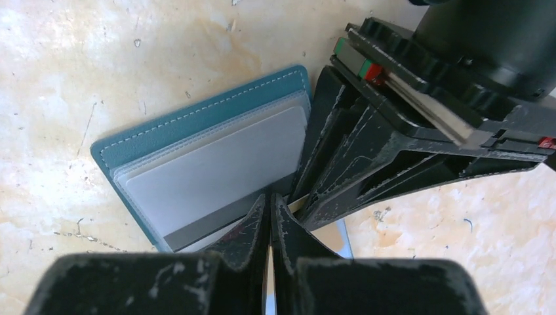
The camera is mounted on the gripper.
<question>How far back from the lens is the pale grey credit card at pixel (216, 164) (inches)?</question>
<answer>~5.5 in</answer>
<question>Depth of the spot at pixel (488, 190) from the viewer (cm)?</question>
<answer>~23.2 cm</answer>
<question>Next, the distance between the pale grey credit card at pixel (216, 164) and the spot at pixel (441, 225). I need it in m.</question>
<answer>~0.190 m</answer>
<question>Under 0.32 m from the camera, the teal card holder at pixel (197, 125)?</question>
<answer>yes</answer>
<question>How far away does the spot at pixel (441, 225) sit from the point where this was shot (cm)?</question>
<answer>~22.6 cm</answer>
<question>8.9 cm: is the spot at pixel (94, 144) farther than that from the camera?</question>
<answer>yes</answer>
